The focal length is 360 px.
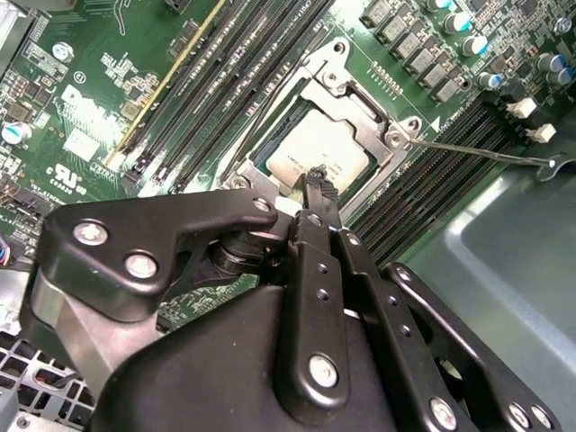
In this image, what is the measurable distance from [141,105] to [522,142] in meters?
0.19

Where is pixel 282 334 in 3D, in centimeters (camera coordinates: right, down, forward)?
(-0.1, 2.5, 7.4)

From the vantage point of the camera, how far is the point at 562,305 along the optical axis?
14.7cm

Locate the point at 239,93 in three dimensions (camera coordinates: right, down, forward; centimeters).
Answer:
(-2.2, -5.7, 16.9)

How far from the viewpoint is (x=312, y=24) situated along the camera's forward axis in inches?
6.33

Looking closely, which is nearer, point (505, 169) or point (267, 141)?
point (267, 141)

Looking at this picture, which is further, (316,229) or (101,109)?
(101,109)

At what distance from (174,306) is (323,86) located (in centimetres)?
15.5

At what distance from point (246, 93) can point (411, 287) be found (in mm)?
114

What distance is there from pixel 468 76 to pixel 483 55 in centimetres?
1.2

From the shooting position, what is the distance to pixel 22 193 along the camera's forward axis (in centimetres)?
17.9

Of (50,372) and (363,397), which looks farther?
(50,372)

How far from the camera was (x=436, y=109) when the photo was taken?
18.5 centimetres

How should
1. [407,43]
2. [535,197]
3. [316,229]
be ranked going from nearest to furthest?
[316,229], [407,43], [535,197]

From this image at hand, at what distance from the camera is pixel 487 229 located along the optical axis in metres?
0.20

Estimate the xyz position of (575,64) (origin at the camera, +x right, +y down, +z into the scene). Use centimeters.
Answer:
(15.0, -7.8, 18.4)

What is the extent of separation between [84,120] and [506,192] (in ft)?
0.75

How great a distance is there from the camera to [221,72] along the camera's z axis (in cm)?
16.4

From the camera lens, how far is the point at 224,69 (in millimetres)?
164

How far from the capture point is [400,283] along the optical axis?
117 mm

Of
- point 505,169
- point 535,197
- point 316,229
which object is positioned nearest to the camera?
point 316,229

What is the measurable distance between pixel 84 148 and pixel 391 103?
0.509 feet

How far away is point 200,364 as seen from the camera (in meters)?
0.06
